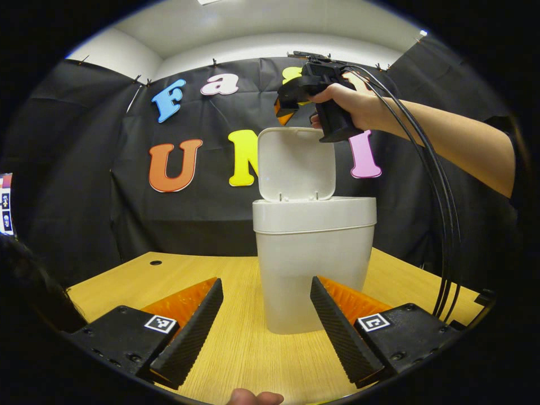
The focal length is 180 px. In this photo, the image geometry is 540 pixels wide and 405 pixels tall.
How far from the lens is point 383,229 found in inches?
28.33

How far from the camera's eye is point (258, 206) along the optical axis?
22.5 centimetres

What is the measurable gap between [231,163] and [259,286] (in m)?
0.542

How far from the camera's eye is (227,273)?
0.515 m

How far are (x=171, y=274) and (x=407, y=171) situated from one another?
1114 millimetres

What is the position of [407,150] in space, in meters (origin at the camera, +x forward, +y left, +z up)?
(0.672, -0.693, 0.303)

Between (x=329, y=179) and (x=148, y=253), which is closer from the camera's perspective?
(x=329, y=179)

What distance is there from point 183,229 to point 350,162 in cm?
78.7

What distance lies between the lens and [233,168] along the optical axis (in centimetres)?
71.9

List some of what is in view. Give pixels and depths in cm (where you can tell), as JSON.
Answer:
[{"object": "lit screen", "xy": [4, 202]}, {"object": "white bin", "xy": [313, 264], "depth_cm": 22.2}, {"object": "wooden table", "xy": [249, 349]}]

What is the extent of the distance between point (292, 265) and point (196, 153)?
0.709 meters

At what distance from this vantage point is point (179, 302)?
93 mm

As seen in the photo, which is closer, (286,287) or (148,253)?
(286,287)

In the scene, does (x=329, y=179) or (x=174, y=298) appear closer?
(x=174, y=298)

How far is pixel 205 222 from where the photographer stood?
693 millimetres

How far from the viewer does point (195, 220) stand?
0.692 meters

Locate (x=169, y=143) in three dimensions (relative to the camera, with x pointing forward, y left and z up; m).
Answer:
(0.729, 0.485, 0.327)

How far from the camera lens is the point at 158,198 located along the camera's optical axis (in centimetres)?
69.0
